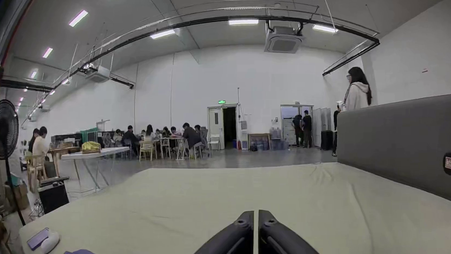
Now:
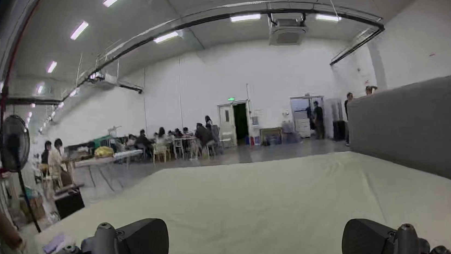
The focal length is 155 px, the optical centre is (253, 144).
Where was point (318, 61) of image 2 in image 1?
[311, 71]
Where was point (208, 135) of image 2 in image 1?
[196, 136]
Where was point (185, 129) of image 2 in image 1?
[173, 128]
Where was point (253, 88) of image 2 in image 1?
[244, 92]
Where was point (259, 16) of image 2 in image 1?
[257, 21]
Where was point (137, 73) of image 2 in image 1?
[130, 67]
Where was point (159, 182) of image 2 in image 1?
[146, 182]
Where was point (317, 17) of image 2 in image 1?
[314, 27]
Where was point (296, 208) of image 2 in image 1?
[283, 216]
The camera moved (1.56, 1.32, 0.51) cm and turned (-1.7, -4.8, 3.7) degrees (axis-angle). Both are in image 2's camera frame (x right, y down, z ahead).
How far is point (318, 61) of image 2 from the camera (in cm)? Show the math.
In image 1: (311, 71)
Lens distortion: too large to triangulate
Depth ≈ 680.8 cm
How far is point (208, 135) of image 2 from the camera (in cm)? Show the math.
In image 1: (196, 136)
Lens distortion: small
Without the rotation = (196, 136) rotated by (1.7, 4.8, -3.7) degrees = (210, 135)
Disparity in x = 210 − 208 = 2 px, too small to triangulate
Depth ≈ 490.9 cm
